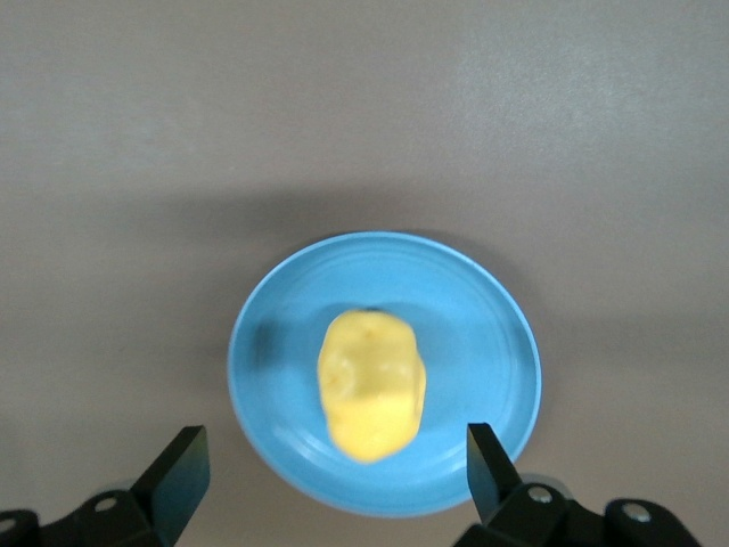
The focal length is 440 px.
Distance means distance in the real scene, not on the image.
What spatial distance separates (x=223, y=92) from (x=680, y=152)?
265 millimetres

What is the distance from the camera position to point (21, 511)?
0.332 ft

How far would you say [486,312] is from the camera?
0.871 feet

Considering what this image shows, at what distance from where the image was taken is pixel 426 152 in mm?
259

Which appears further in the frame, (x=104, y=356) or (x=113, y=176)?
(x=104, y=356)

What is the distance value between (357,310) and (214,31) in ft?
0.613

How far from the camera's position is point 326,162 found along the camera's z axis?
0.268 metres

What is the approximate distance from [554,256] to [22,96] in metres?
0.353

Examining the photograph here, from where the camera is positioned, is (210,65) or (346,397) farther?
(210,65)

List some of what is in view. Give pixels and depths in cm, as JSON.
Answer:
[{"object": "yellow potato", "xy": [371, 382], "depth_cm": 23.7}, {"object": "light-blue plate", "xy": [484, 331], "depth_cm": 27.0}]

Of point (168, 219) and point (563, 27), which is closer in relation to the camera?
point (563, 27)

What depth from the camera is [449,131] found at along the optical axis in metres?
0.254

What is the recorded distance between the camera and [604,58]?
0.768 feet

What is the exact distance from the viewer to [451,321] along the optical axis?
0.274m

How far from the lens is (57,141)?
0.948 feet

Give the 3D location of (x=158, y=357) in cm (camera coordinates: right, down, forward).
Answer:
(-15.3, 6.0, 32.1)

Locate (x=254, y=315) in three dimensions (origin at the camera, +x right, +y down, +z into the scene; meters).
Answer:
(-0.073, 0.026, 0.284)

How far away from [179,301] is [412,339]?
0.165 metres
